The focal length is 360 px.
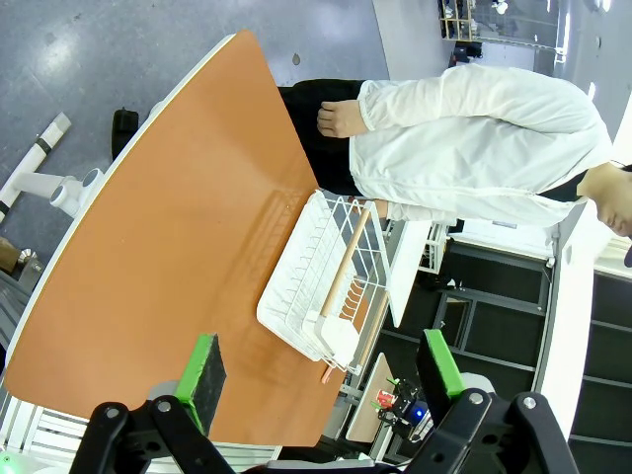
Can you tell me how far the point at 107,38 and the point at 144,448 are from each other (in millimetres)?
1146

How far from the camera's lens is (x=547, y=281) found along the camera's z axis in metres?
3.416

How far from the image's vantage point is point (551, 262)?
3451 mm

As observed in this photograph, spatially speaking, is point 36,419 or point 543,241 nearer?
point 36,419

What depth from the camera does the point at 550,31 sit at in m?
3.118

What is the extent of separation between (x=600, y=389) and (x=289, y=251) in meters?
3.644

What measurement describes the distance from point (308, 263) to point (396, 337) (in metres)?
3.090

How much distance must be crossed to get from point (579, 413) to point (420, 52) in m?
4.077

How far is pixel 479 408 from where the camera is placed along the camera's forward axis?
87mm

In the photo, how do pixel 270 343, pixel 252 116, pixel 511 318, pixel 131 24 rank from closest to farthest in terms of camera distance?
pixel 252 116 < pixel 270 343 < pixel 131 24 < pixel 511 318

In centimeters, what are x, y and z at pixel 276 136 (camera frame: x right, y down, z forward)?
(-6.8, -18.6, 61.2)

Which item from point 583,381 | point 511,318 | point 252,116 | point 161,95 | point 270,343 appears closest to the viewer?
point 252,116

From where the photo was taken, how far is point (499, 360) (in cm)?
318.8

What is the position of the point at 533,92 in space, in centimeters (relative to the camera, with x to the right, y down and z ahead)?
(43.6, -30.0, 58.0)

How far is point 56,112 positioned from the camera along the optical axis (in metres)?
0.755

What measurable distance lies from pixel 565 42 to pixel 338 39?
3.092 meters

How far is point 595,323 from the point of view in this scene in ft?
9.330

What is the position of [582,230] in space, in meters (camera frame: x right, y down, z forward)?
(2.719, -0.120, 2.946)

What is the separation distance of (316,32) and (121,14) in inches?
49.69

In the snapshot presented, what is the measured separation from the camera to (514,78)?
58.7 cm

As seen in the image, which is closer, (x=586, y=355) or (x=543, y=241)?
(x=586, y=355)

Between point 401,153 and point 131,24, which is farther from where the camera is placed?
point 131,24

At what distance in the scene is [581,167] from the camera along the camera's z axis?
1.990 ft
